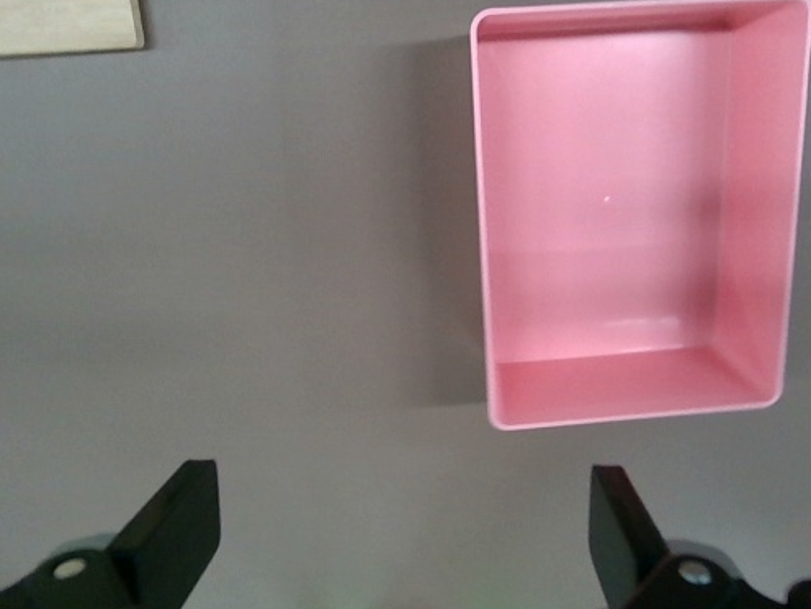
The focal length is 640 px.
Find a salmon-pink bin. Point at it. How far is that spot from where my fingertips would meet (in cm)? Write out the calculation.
Where the fingertips would meet: pixel (410, 477), depth: about 16.4 cm
Salmon-pink bin: pixel (638, 125), depth: about 55.1 cm
Ahead = object depth - fingertip depth = 55.1 - 16.4 = 38.7 cm
Right of the fingertips: about 17.3 cm
Down from the fingertips: about -16.5 cm
Straight-line distance = sqrt(ahead^2 + right^2 + down^2) = sqrt(38.7^2 + 17.3^2 + (-16.5)^2) = 45.5 cm
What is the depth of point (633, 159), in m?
0.559
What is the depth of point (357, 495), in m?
0.634
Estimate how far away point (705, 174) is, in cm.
56.5
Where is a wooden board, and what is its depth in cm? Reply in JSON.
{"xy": [79, 5], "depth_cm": 48.9}
